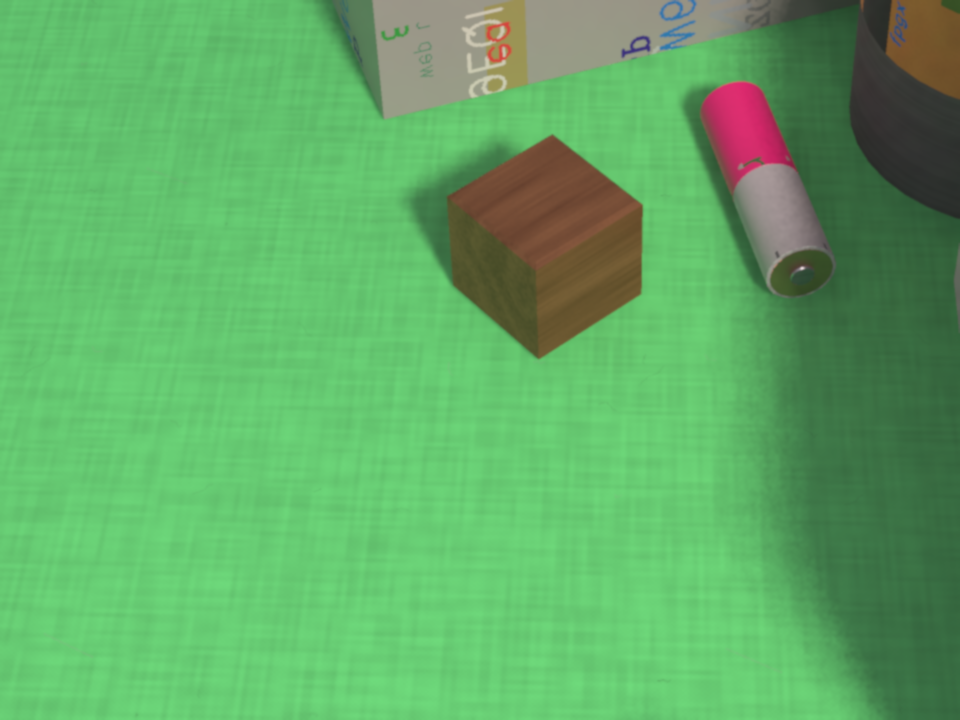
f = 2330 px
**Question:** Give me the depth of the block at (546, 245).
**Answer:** 565 mm

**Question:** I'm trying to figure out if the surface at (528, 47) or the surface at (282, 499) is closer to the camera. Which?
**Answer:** the surface at (282, 499)

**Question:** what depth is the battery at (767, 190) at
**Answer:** 598 mm

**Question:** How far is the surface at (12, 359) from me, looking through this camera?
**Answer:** 594 mm

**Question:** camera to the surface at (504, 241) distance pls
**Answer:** 568 mm

